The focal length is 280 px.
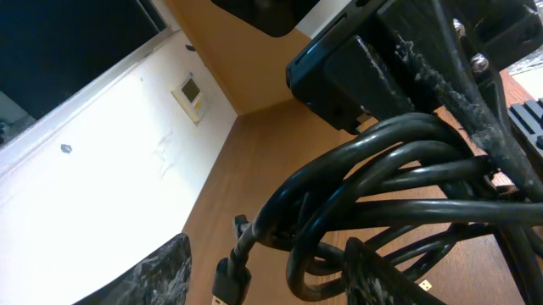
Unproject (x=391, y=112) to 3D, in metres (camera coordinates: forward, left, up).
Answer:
(0.103, -0.045, 0.015)

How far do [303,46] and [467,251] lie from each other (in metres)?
0.705

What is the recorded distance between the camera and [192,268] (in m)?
0.608

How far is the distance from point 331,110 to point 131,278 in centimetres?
12.6

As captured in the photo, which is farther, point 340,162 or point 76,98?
point 76,98

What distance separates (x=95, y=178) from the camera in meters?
0.556

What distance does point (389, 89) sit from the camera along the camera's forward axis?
101 millimetres

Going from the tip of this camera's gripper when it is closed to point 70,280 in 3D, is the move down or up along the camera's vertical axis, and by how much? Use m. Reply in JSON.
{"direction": "down", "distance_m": 0.191}

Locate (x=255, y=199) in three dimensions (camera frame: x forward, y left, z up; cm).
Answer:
(68.3, 4.0, -11.5)

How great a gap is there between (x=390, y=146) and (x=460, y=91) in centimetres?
2.5

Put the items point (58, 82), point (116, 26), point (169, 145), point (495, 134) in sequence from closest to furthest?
1. point (495, 134)
2. point (169, 145)
3. point (116, 26)
4. point (58, 82)

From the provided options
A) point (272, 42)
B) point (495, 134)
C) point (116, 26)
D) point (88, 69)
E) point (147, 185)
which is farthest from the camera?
point (88, 69)

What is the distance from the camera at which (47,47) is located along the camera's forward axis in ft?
3.563

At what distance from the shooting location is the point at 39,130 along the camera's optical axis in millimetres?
503

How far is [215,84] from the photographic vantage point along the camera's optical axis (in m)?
1.007

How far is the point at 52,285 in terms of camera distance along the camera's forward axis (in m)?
0.454

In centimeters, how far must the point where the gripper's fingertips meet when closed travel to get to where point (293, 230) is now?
1.1

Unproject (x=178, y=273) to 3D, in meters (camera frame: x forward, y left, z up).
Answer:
(0.079, 0.027, -0.035)

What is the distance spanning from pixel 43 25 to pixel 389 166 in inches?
54.67

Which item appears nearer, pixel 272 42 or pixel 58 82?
pixel 272 42

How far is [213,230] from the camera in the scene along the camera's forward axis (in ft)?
2.192

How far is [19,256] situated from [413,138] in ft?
1.909

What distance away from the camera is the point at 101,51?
105.4 cm

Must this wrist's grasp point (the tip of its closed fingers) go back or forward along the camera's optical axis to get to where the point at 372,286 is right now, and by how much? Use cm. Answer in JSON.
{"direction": "back", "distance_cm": 2.4}

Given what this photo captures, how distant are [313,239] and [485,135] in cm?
5.8

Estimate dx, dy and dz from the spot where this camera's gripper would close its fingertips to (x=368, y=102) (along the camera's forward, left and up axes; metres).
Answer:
(0.013, -0.039, 0.054)

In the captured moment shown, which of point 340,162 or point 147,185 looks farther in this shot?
point 147,185
